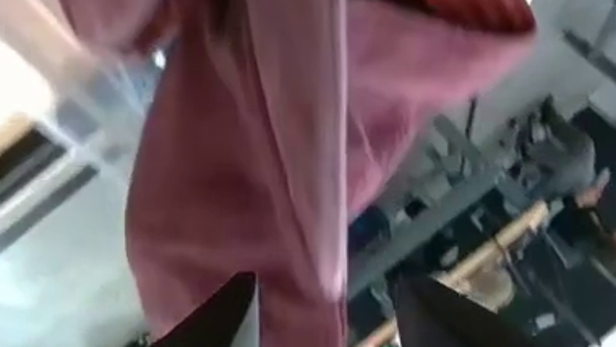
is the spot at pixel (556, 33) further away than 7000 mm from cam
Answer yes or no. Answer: No.
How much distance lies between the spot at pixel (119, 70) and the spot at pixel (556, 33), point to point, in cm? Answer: 340.7 cm.
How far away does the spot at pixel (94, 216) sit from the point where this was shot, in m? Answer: 1.880 m.
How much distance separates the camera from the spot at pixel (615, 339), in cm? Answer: 339.2 cm.
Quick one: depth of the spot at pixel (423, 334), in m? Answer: 0.089 m.
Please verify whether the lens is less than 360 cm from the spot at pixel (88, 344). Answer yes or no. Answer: Yes.
